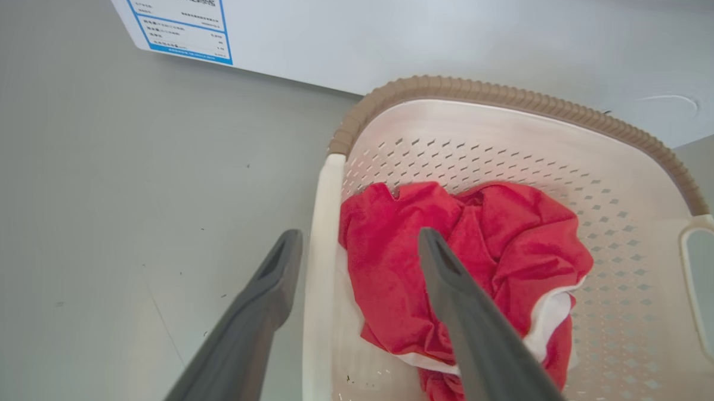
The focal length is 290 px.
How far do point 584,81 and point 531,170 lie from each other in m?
0.083

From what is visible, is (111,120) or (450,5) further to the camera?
(111,120)

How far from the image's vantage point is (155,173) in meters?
0.244

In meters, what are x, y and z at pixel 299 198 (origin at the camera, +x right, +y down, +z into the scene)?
(-0.053, -0.002, 0.266)

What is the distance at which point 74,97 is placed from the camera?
0.791 ft

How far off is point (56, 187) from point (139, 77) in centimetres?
11.4

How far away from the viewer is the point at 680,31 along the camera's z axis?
0.545ft

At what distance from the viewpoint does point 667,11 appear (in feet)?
0.510

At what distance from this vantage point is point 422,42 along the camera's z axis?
8.06 inches

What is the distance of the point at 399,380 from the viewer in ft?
0.734

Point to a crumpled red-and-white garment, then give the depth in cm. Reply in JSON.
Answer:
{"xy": [492, 249], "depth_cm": 21.4}

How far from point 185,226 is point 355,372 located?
0.580 feet

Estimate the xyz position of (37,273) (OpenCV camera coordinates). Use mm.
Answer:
(-235, 54, 208)

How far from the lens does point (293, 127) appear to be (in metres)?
0.281

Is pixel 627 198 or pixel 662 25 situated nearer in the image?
pixel 662 25

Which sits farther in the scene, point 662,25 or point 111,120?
point 111,120

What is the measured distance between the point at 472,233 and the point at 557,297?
6.7cm

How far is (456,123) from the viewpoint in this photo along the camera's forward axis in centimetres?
18.0
